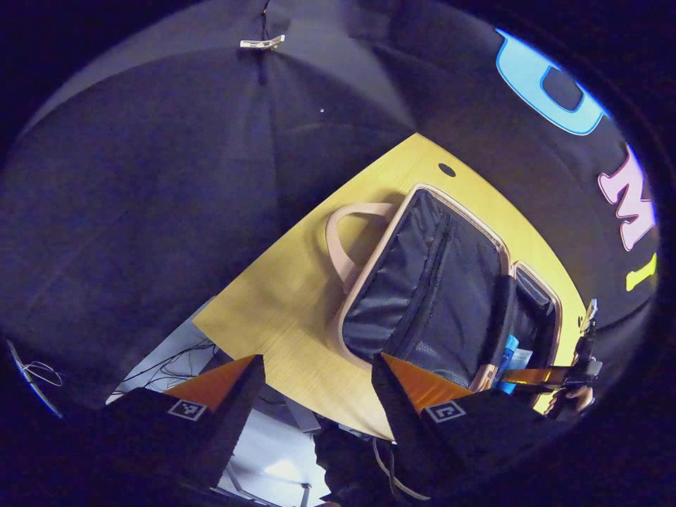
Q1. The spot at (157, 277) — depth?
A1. ~51.6 cm

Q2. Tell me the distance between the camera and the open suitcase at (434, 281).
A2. ~29.1 cm

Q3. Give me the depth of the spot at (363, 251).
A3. ~33.1 cm

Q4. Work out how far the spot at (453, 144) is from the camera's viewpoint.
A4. ~55.7 cm

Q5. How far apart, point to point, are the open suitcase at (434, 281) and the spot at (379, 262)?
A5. ~9.1 cm

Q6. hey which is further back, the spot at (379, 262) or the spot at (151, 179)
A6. The spot at (151, 179)

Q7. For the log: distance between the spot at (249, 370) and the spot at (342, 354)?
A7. ~13.8 cm

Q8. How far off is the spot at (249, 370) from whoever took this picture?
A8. ~10.8 cm

